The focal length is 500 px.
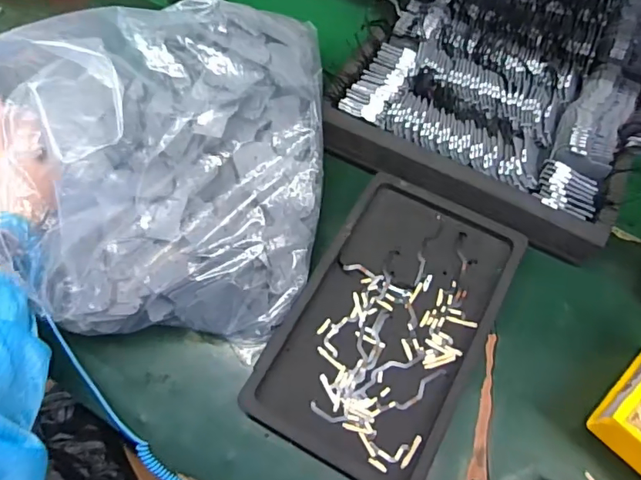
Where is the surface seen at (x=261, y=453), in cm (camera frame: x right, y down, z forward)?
(-4.7, 17.4, 40.8)

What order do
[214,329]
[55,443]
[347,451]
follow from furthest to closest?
[55,443] → [214,329] → [347,451]

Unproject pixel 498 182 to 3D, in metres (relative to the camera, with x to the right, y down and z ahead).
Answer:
(0.164, -0.053, 0.453)

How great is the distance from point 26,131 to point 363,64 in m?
0.320

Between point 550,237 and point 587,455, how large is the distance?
184mm

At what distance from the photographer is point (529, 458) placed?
0.394 meters

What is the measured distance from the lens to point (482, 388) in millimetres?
414

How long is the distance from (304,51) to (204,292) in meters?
0.242

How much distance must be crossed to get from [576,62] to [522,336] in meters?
0.301

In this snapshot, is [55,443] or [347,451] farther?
[55,443]

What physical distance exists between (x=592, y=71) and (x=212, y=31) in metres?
0.384

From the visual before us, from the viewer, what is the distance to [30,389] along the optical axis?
389 millimetres

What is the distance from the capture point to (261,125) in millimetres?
437

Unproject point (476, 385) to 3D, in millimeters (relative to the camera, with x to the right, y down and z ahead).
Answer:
(130, 121, 412)

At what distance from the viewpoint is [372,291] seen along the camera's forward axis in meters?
0.444

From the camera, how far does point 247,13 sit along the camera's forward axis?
470 mm

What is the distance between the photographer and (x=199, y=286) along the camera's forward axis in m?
0.407

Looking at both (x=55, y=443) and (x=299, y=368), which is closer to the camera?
(x=299, y=368)

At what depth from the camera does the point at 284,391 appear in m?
0.413

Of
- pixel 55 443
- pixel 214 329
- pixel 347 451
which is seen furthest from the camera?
pixel 55 443

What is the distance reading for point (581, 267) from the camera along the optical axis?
1.452ft

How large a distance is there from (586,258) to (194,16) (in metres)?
0.408
